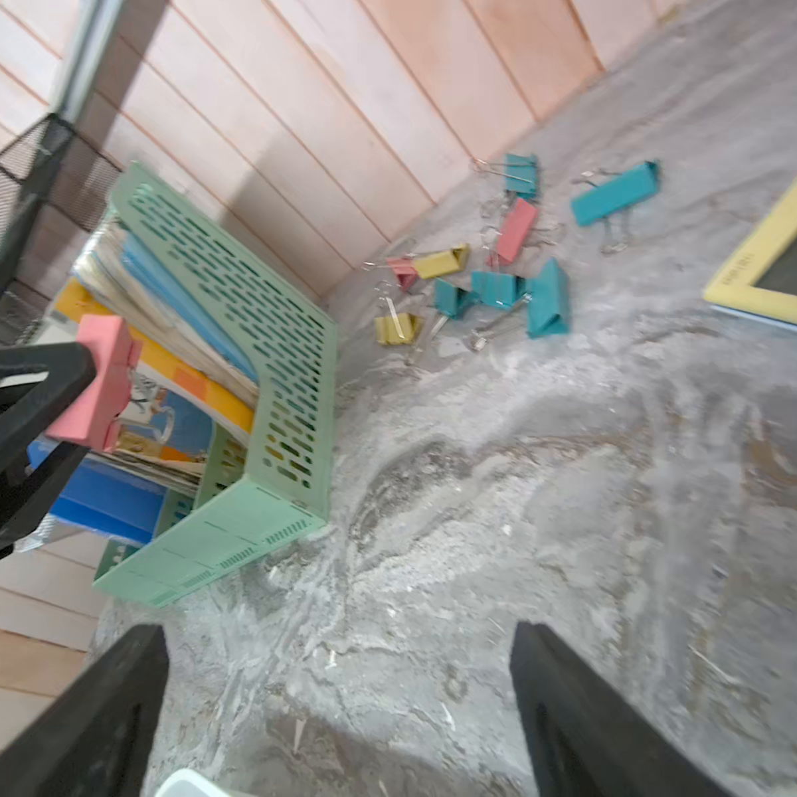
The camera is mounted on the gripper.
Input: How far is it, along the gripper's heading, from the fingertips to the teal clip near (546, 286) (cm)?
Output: 25.5
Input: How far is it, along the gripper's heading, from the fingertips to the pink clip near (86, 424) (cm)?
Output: 9.4
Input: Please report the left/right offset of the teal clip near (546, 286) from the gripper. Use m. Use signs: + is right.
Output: +0.143
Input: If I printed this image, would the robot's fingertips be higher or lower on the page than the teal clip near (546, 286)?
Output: lower
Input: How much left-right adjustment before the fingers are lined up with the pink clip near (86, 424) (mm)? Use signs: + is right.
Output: -106
